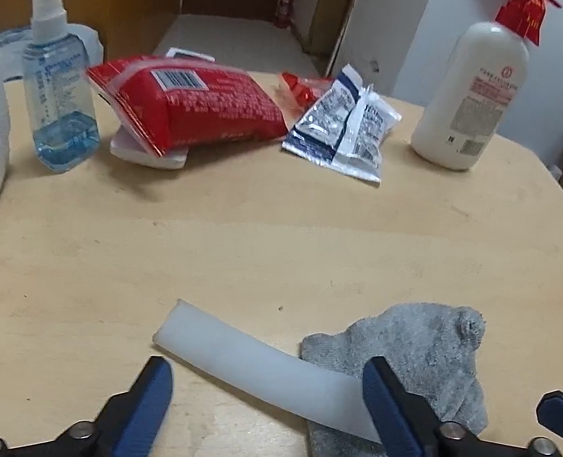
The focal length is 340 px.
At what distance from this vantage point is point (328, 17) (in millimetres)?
2425

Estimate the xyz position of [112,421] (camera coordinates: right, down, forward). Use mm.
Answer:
(-43, 48, 69)

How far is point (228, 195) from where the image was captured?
0.20 metres

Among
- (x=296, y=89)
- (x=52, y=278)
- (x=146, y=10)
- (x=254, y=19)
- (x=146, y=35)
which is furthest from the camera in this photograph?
(x=254, y=19)

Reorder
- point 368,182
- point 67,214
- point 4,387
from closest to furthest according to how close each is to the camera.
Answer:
point 4,387 < point 67,214 < point 368,182

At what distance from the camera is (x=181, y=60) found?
0.20 m

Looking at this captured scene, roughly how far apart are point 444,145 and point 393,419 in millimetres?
258

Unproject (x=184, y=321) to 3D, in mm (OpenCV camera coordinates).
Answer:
(-40, 38, 134)

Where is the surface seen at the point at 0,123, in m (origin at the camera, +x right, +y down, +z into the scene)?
(-0.173, -0.074, 0.154)

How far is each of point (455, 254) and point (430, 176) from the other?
0.09 m

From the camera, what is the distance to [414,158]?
0.950ft

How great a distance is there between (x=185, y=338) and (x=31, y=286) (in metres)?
0.09

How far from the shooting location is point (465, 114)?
0.25m

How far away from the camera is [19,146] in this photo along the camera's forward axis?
8.01 inches

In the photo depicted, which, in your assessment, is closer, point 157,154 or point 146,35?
point 157,154

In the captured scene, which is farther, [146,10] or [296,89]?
[146,10]

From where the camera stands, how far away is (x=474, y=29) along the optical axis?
20.4 cm

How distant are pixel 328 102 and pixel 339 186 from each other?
0.272 feet

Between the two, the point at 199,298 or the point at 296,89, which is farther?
the point at 296,89

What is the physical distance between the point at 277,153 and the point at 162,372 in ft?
0.59

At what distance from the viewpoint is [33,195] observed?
0.575 ft

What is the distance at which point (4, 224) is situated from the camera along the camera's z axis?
6.13 inches

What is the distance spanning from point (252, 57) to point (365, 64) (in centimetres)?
104.6
